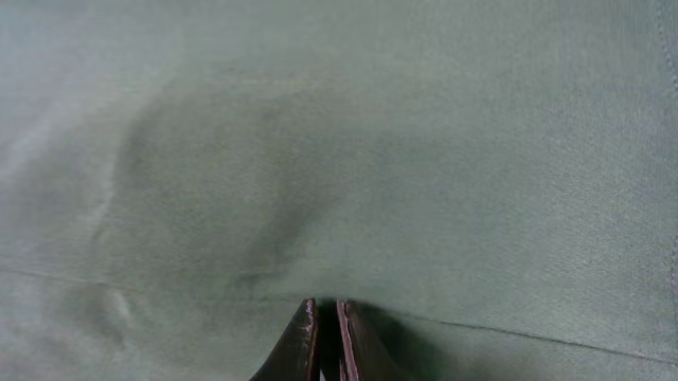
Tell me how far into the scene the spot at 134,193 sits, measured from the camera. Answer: 128 millimeters
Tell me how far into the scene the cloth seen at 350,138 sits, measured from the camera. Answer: 108 millimeters
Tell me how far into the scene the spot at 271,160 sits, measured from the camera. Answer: 114 millimeters
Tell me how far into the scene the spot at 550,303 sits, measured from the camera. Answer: 89 millimeters
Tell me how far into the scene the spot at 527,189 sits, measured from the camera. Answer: 94 millimeters
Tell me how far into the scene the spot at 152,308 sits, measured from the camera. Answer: 120 millimeters
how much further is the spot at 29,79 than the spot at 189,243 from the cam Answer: 39 millimeters
